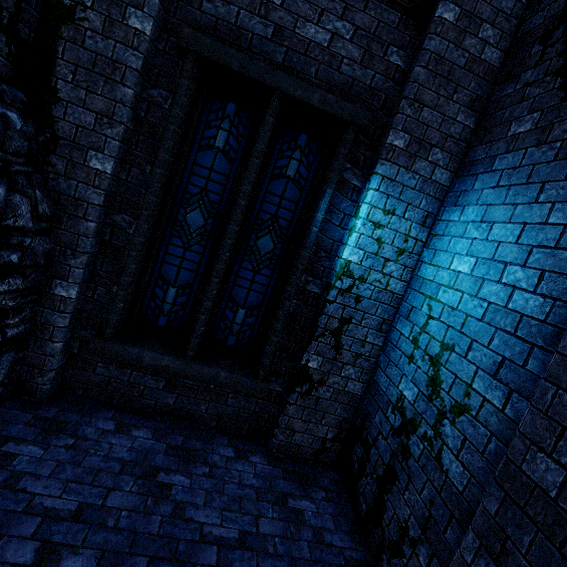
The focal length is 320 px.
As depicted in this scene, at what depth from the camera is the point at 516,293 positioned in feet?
8.89

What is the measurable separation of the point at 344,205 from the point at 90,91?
308cm

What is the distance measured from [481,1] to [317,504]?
6211 millimetres

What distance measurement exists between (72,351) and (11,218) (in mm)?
1829

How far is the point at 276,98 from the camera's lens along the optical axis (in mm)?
3688

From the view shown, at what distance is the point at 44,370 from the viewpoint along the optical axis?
12.8 ft

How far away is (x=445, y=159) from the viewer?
388 cm

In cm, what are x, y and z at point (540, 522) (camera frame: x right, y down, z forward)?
(144, 133, 179)

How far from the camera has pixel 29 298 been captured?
3604mm

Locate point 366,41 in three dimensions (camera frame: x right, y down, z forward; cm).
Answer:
(101, -293, 376)

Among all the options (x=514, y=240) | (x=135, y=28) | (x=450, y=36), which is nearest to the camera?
(x=514, y=240)

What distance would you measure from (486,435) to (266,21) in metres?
4.74

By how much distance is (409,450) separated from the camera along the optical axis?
3389 millimetres

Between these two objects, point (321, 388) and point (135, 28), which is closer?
point (135, 28)

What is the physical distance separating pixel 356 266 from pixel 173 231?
8.14 feet

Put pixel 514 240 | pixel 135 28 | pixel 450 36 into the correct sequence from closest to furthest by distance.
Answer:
pixel 514 240, pixel 135 28, pixel 450 36

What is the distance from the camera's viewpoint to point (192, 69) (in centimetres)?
356

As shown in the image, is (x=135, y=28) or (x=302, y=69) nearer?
(x=135, y=28)

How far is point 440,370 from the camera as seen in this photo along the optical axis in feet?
10.9

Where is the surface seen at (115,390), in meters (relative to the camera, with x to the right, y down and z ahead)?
(-2.20, 1.41, 4.36)

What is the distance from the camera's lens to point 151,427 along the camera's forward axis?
4221 mm

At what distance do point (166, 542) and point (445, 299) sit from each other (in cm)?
360

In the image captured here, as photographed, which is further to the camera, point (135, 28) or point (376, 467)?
point (376, 467)
